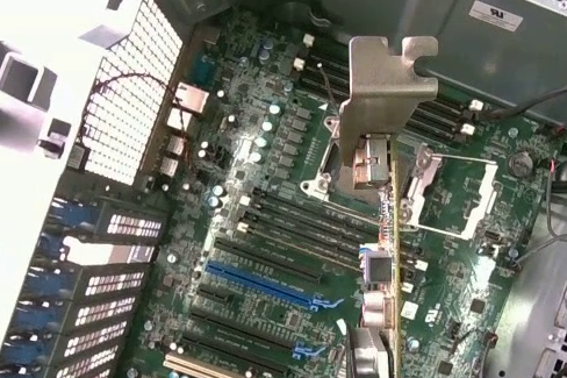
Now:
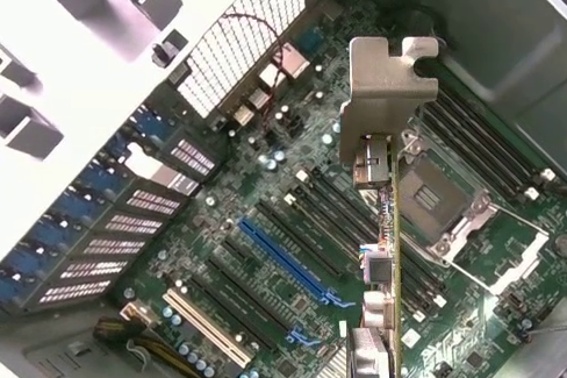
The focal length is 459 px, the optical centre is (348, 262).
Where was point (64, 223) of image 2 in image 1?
[34, 337]
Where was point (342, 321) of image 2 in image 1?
[339, 320]
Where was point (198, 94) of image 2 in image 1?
[113, 166]
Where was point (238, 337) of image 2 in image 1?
[248, 374]
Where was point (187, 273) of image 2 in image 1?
[178, 334]
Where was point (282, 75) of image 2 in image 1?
[188, 114]
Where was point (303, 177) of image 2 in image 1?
[247, 201]
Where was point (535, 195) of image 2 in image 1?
[471, 130]
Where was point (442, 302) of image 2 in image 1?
[424, 266]
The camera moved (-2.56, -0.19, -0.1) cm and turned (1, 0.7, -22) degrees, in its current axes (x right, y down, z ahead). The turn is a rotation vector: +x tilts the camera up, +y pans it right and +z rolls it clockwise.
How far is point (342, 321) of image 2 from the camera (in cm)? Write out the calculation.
Match in image 1: (339, 320)
Lens distortion: small
With the camera's turn undone = (339, 320) rotated by (-1, -0.7, 22) degrees = (311, 319)
Parallax in x = 311 - 342 = -31 px
Pixels from centre = 311 - 348 = -37 px
Depth = (focal length · move right - pixels from centre · move ahead) / parallax = (459 · (-2.56) - (-37) · (-0.1)) / (-31) = (-1175.04 - 3.7) / (-31) = -1178.74 / (-31) = 38.0 cm
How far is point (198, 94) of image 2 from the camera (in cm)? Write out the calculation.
Match in image 1: (113, 166)
Lens distortion: small
With the camera's turn undone = (113, 166) rotated by (-1, -0.7, 22) degrees = (159, 92)
Parallax in x = 159 - 198 = -39 px
Pixels from centre = 159 - 348 = -189 px
Depth = (focal length · move right - pixels from centre · move ahead) / parallax = (459 · (-2.56) - (-189) · (-0.1)) / (-39) = (-1175.04 - 18.9) / (-39) = -1193.94 / (-39) = 30.6 cm
